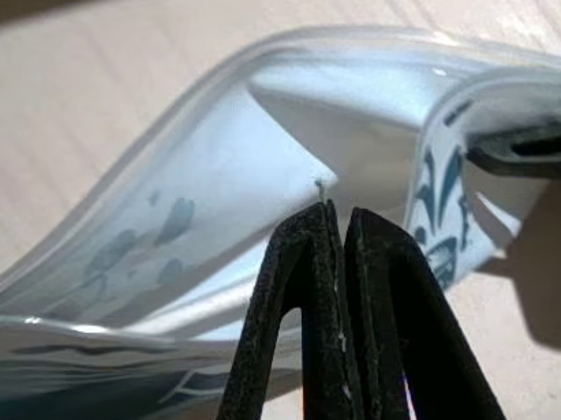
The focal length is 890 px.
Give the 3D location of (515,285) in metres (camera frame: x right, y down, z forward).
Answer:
(0.077, 0.025, 0.294)

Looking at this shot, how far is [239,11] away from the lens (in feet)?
0.98

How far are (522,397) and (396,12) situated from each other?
0.460 ft

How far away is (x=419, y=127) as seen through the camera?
20.8 centimetres

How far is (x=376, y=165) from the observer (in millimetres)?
213

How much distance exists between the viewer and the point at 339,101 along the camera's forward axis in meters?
0.20

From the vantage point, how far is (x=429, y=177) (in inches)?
8.30

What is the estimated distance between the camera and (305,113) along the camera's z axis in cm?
19.9

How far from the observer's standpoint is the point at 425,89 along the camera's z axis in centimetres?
20.7

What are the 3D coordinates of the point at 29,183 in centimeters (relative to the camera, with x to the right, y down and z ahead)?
(-7.1, -0.7, 25.0)

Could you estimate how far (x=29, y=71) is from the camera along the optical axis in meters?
0.26

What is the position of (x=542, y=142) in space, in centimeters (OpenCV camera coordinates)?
(6.8, -1.7, 23.7)

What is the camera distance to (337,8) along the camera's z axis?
313 mm
